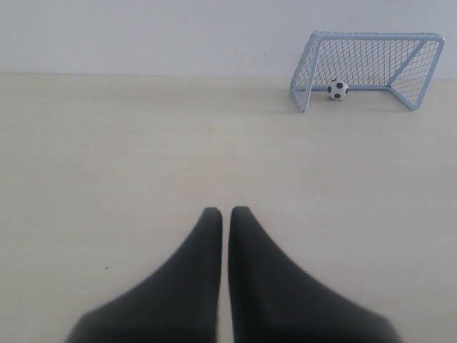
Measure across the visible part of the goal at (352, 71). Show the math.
Real size ≈ 22.6 cm
Opposite edges: (295, 70), (433, 73)
Size in the image = sqrt((433 - 295)^2 + (73 - 70)^2) = 138 px
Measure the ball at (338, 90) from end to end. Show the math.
Real size ≈ 3.3 cm
Opposite edges: (330, 82), (344, 96)
Size in the image = sqrt((344 - 330)^2 + (96 - 82)^2) = 20 px
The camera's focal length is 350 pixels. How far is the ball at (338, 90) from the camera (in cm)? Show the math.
Distance from the camera = focal length * real size / size in the image = 350 * 3.3 / 20 = 57.8 cm
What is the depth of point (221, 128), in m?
0.535
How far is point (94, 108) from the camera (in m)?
0.583
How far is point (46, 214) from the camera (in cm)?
37.7
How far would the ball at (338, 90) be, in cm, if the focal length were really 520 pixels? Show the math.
Distance from the camera = focal length * real size / size in the image = 520 * 3.3 / 20 = 85.8 cm
